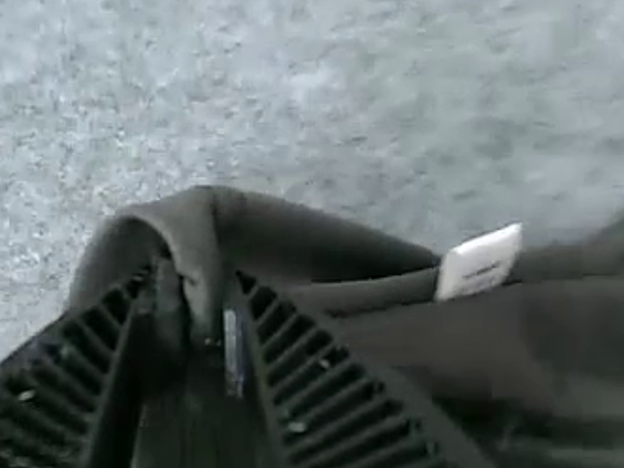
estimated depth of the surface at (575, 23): 24.9 cm
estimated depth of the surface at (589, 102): 23.9 cm
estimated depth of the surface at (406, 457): 9.5 cm
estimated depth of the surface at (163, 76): 23.6 cm
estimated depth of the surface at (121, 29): 24.3 cm
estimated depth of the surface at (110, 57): 23.9 cm
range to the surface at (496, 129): 23.4 cm
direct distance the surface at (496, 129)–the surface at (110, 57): 11.0 cm
